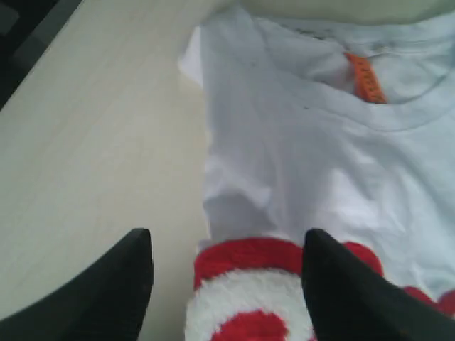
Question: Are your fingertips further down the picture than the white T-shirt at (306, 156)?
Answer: yes

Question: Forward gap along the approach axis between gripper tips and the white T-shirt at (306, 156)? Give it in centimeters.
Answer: 10.8 centimeters

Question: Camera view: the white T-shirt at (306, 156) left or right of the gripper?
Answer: right

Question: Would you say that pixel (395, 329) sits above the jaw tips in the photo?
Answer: no

